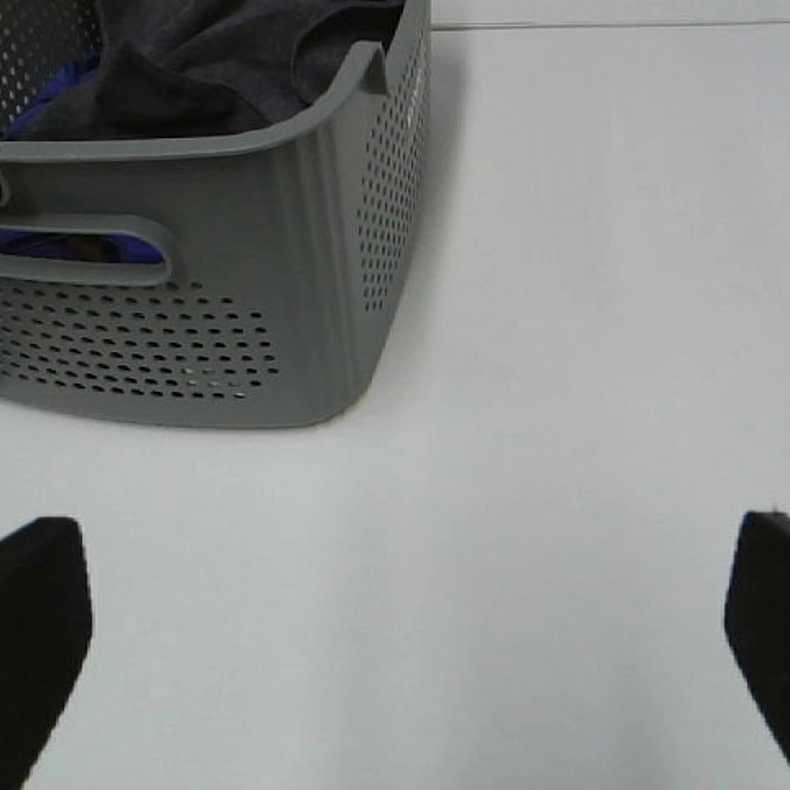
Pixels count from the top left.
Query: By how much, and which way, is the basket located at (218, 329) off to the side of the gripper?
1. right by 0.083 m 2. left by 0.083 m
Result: 2
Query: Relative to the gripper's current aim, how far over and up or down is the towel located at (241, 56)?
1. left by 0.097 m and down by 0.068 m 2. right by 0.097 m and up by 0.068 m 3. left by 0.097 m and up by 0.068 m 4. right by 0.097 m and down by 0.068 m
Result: 3
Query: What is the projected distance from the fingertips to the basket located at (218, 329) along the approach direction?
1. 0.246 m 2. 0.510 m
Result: 1
